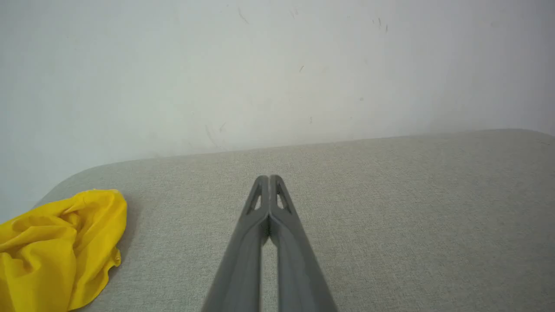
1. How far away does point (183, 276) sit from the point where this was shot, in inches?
8.5 in.
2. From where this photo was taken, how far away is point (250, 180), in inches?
13.3 in.
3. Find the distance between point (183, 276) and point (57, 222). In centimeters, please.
16.8 cm.
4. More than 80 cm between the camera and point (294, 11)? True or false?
False.
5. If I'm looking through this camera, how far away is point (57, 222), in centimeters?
23.8 cm.
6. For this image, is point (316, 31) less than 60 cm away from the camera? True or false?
True.
